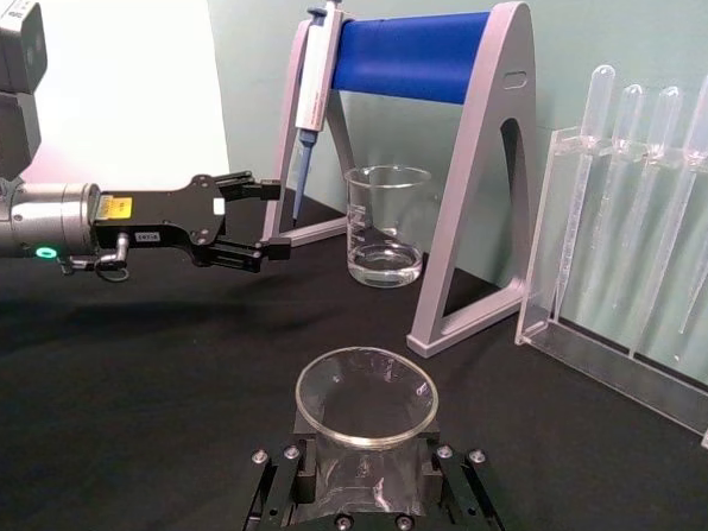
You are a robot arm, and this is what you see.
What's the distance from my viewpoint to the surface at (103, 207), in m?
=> about 0.356 metres
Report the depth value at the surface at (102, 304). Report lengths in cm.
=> about 48.5 centimetres
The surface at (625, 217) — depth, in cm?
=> about 38.4 centimetres
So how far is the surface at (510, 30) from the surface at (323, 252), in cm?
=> about 34.7 centimetres
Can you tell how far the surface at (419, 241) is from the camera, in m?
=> about 0.532 metres
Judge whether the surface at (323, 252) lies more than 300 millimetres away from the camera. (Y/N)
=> Y
